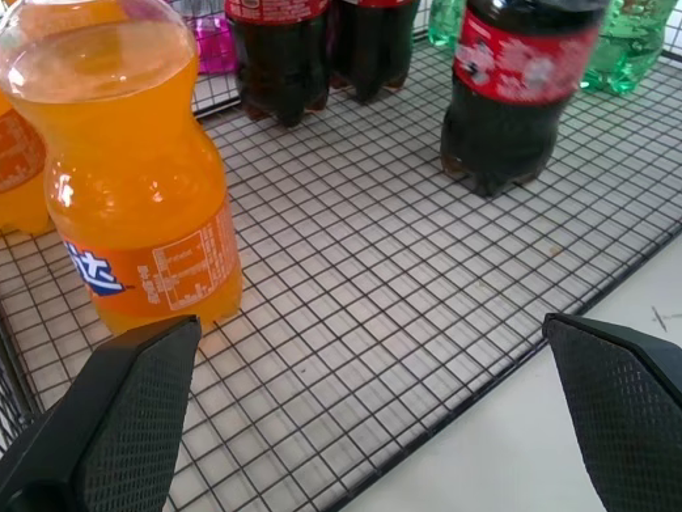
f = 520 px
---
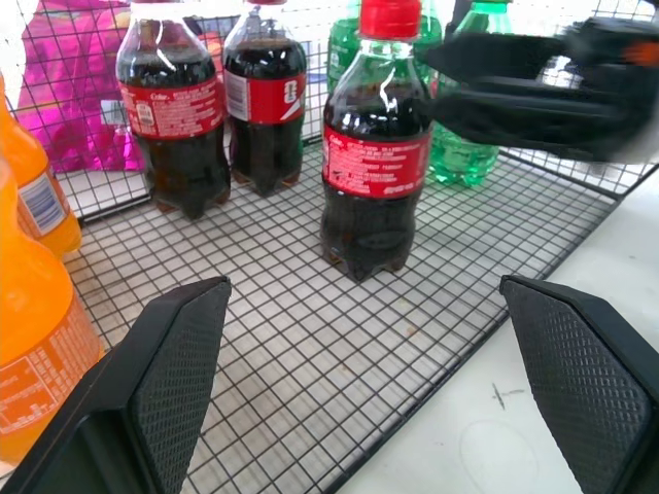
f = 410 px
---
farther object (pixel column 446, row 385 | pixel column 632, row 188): pixel column 632, row 188
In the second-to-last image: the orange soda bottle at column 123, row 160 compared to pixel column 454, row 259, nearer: the orange soda bottle at column 123, row 160
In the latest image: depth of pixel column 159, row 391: 6.4cm
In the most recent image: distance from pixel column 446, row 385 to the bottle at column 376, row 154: 12.7cm
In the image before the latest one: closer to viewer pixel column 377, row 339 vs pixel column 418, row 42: pixel column 377, row 339
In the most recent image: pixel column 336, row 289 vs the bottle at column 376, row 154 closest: the bottle at column 376, row 154
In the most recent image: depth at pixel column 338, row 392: 20.7cm
